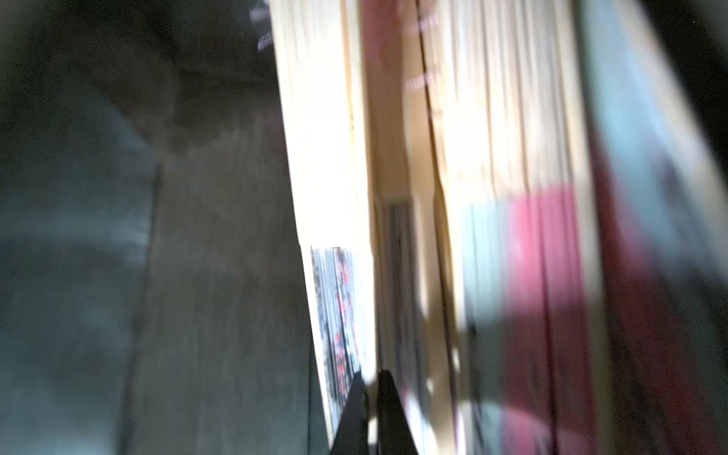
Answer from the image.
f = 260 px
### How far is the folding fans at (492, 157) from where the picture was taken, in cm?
Looks like 8.0 cm.

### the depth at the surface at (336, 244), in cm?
The depth is 10.1 cm.

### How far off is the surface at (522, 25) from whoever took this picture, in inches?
It's 2.8 in away.

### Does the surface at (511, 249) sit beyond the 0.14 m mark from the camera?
No

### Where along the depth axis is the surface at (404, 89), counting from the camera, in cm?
Estimated at 9.3 cm.

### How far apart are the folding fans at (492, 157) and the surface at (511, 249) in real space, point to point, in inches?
1.1 in

